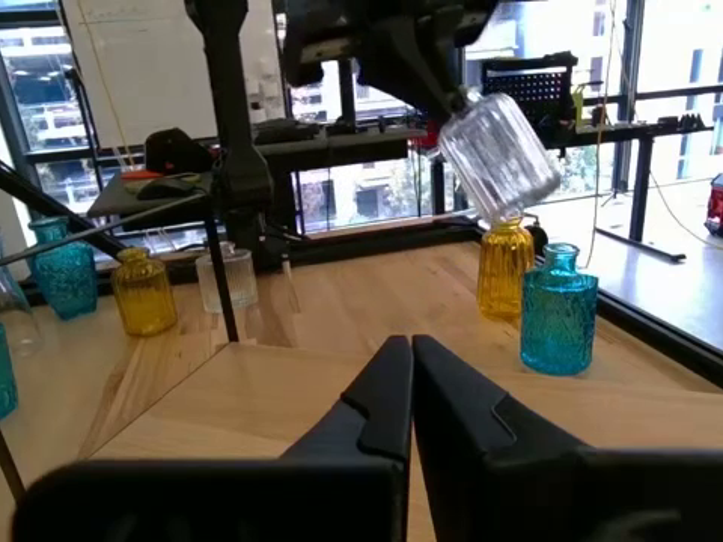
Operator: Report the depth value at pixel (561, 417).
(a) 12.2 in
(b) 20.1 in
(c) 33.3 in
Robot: (a)
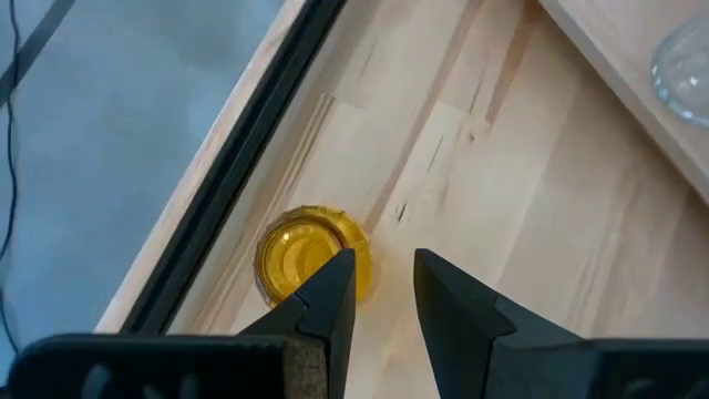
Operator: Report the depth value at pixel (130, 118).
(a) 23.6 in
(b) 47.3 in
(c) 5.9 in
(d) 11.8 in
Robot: (b)
